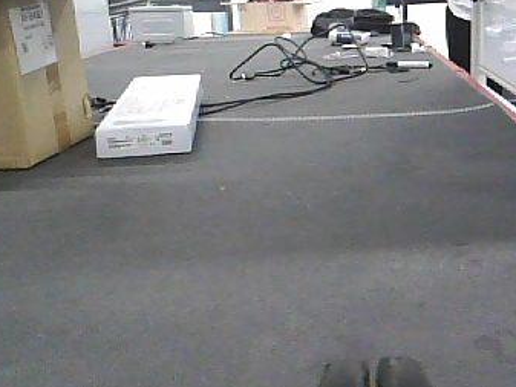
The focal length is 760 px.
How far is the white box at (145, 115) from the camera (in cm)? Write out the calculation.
Physical size ~ 14.6 cm
Edge pixels: (105, 118), (198, 113)
Size in the image = sqrt((198 - 105)**2 + (118 - 113)**2) = 93 px
Distance = focal length * physical size / size in the image = 760 * 14.6 / 93 = 119.3 cm
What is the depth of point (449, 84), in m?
1.746
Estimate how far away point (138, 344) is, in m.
0.573
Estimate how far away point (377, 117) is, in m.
1.410
